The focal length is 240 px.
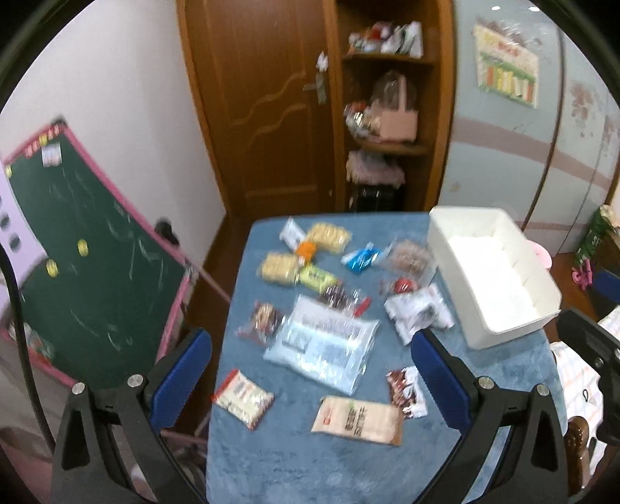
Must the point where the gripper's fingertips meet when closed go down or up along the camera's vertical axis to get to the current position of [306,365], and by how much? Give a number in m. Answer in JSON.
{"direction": "down", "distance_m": 0.119}

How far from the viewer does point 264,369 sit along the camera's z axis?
35.9 cm

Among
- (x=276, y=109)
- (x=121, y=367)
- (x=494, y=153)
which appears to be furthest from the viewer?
(x=276, y=109)

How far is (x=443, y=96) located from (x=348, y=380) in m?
0.937

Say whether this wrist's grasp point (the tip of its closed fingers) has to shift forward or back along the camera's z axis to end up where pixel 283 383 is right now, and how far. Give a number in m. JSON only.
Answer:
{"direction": "forward", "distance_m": 0.209}

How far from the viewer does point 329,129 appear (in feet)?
4.371

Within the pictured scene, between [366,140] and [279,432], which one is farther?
[366,140]

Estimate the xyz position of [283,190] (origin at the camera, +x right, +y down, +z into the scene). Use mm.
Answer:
(-184, -525, 1673)

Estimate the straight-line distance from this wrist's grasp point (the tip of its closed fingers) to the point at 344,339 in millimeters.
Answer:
243

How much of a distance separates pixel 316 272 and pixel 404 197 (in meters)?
0.979

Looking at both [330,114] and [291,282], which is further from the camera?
[330,114]

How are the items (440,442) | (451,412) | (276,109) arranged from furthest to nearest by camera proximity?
(276,109), (440,442), (451,412)

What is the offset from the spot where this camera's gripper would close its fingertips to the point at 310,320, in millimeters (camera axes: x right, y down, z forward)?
(3, 59, 256)

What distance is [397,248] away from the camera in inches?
18.42

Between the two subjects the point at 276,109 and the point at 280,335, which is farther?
the point at 276,109

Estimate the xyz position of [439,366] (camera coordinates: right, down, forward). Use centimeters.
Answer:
(5.2, 4.1, 7.8)

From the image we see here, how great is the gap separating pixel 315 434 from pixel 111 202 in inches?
28.29

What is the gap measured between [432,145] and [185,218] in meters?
1.285

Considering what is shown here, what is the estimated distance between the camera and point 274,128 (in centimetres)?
133.2

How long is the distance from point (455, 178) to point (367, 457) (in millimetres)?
1078

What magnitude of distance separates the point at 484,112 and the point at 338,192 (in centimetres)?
115.9

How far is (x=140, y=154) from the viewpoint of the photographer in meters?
0.773

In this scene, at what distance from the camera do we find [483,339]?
0.960 feet

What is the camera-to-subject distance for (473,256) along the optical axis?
1.569 feet

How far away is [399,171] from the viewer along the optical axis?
116.9 cm

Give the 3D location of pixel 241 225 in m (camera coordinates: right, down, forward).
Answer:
(-0.517, -0.289, 1.776)

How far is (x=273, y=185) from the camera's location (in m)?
1.641
